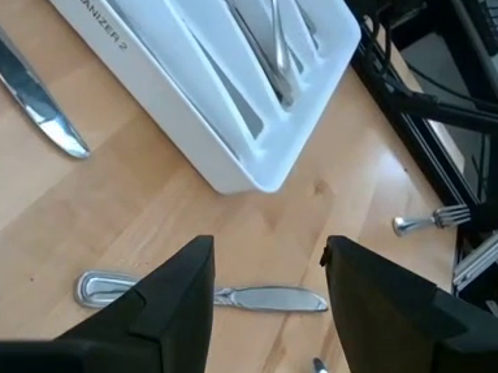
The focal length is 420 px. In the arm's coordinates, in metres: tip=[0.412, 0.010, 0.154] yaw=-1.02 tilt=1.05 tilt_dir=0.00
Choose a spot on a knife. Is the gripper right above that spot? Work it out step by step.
Knife: at (14, 70)
Going straight down, the gripper lands at: (49, 326)
Error right in the image ≈ -0.050 m
Error up in the image ≈ 0.133 m
Image right, in the arm's axes = (cos(yaw), sin(yaw)) = (cos(-1.02), sin(-1.02)) = (0.523, -0.852)
Image up, in the arm's axes = (-sin(yaw), cos(yaw)) = (0.852, 0.523)
Move = error right × image right + error up × image up = -0.050 × (0.523, -0.852) + 0.133 × (0.852, 0.523) = (0.087, 0.112) m
Target = tip + move = (0.412, 0.010) + (0.087, 0.112) = (0.499, 0.122) m
Length of the move = √(0.087² + 0.112²) = 0.142 m
Lined up (within 0.02 m)? 0.142 ≥ 0.02, so no
